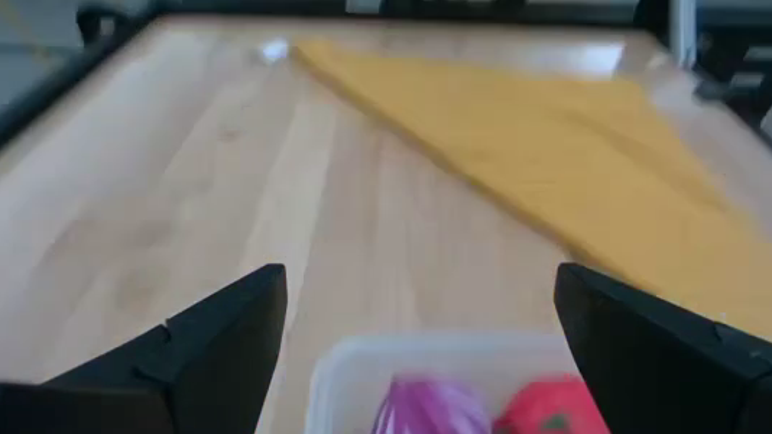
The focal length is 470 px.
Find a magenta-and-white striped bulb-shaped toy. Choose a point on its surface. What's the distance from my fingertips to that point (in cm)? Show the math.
Where the fingertips would meet: at (425, 288), depth ≈ 11.0 cm
Magenta-and-white striped bulb-shaped toy: at (431, 428), depth ≈ 19.5 cm
Forward = object depth - fingertip depth = 19.5 - 11.0 = 8.5 cm
Right of the fingertips ≈ 1.0 cm
Down from the fingertips ≈ 7.4 cm
Total distance = sqrt(forward^2 + right^2 + down^2) = sqrt(8.5^2 + 1.0^2 + 7.4^2) = 11.3 cm
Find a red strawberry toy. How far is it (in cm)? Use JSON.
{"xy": [550, 428], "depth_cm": 19.6}
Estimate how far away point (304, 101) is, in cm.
50.2
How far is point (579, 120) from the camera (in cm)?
46.3
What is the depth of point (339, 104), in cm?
49.7
